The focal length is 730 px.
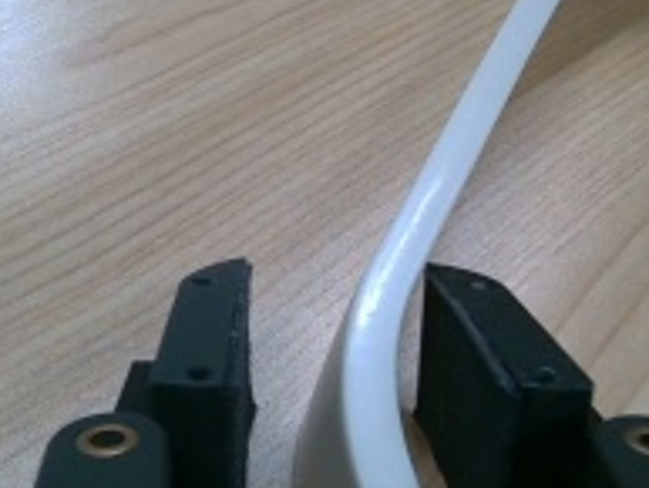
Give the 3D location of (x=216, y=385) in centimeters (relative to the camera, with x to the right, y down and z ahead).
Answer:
(-1.1, 1.4, 7.0)

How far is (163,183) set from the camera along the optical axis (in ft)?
0.430

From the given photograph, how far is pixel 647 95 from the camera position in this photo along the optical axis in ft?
0.533

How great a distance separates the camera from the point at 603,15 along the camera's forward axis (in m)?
0.177

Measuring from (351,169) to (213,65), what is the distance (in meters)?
0.037

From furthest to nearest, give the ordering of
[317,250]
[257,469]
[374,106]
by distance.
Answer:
1. [374,106]
2. [317,250]
3. [257,469]

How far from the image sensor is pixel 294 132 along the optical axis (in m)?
0.143

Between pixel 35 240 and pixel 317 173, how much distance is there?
52mm

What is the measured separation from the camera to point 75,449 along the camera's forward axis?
66 mm

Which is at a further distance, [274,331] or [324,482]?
[274,331]

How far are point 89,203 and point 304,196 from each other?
0.126ft

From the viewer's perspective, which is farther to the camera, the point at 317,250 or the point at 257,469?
the point at 317,250

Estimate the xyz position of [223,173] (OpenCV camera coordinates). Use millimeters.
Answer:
(-19, -13, 135)

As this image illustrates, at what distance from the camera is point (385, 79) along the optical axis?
155mm

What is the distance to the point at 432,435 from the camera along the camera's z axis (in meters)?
0.092

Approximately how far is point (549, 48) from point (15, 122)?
11.4 centimetres

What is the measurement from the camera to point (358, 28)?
163 mm

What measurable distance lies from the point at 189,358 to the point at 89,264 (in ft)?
0.172

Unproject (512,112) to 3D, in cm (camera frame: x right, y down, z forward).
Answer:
(3.8, -2.7, 15.4)

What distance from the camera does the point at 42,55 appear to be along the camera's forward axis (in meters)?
0.146

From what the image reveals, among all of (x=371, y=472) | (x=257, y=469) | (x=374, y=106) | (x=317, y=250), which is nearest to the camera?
(x=371, y=472)

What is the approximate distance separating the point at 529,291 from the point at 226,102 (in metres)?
0.067

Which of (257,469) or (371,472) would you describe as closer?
(371,472)
